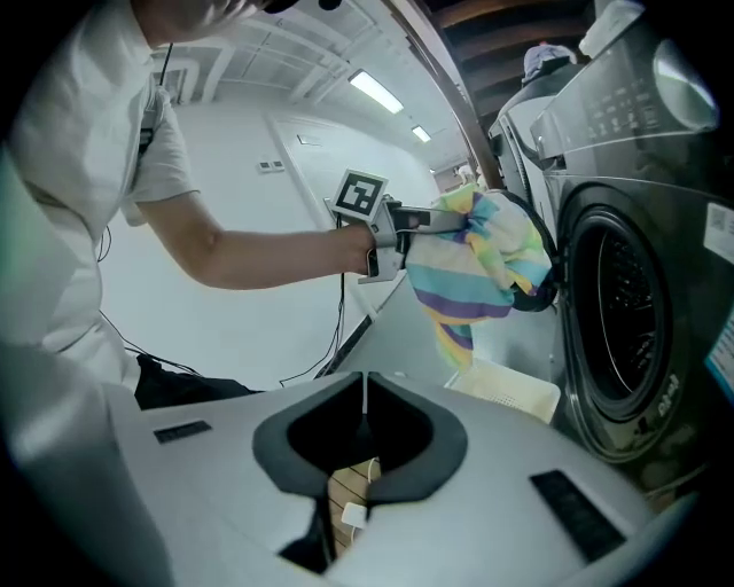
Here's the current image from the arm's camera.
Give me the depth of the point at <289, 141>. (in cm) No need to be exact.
116
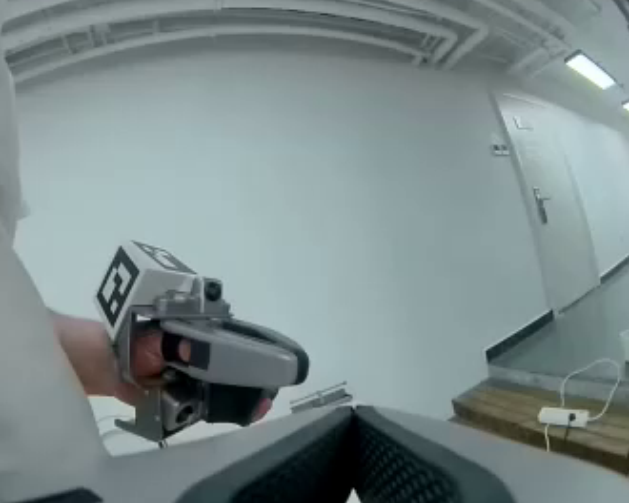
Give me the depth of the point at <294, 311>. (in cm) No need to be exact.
136
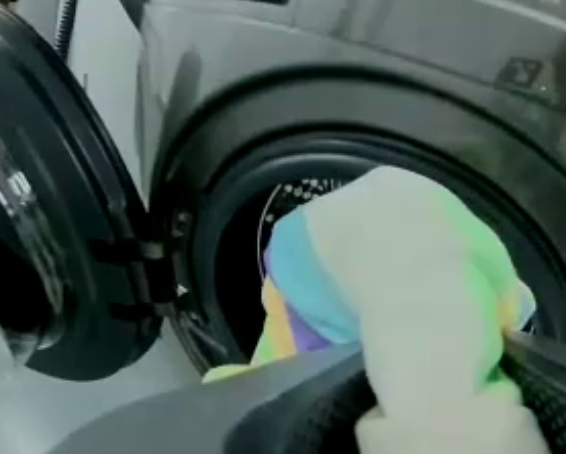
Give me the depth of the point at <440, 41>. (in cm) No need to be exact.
13
